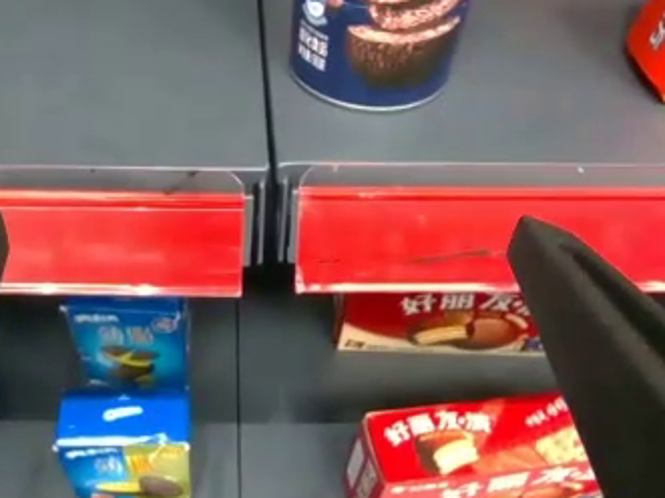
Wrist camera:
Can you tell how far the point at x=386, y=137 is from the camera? 0.253 m.
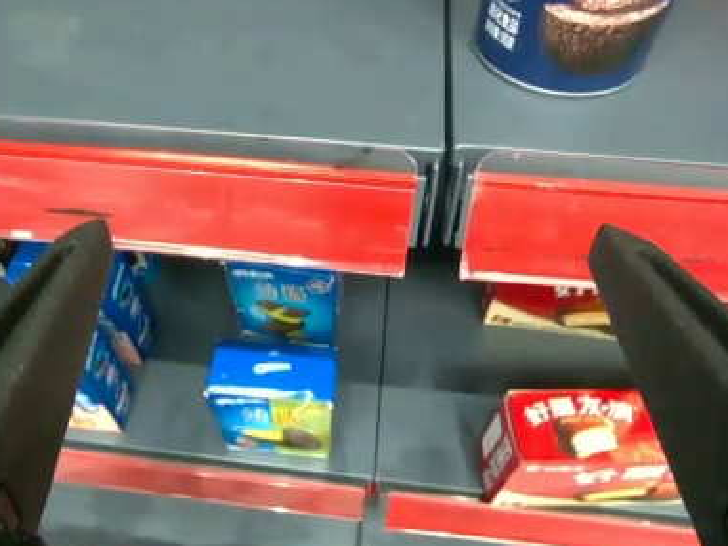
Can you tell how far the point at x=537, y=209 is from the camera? 0.219 m.
